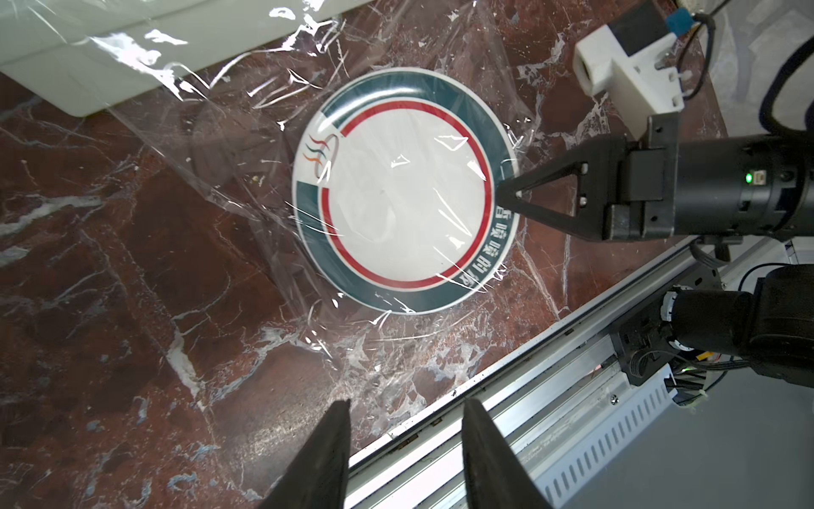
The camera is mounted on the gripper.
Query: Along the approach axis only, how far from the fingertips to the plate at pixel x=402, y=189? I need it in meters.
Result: The plate at pixel x=402, y=189: 0.173 m.
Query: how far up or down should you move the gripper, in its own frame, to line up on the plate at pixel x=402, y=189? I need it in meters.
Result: For the arm to point straight at the plate at pixel x=402, y=189, its up/down shift in the end effector's frame is 0.024 m up.
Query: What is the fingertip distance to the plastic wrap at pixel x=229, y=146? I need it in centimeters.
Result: 21.5 cm.
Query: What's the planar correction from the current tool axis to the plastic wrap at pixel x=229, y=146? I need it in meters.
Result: The alignment correction needed for the plastic wrap at pixel x=229, y=146 in gripper coordinates is 0.130 m left and 0.059 m up.
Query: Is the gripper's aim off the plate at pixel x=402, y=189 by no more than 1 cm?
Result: No
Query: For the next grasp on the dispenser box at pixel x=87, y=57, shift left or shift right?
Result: I'd say left.
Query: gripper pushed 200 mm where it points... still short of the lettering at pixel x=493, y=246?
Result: No
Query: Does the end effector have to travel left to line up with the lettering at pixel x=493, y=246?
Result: No
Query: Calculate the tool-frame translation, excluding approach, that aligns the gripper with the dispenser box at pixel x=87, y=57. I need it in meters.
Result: It's 0.211 m left and 0.112 m up in the gripper's frame.
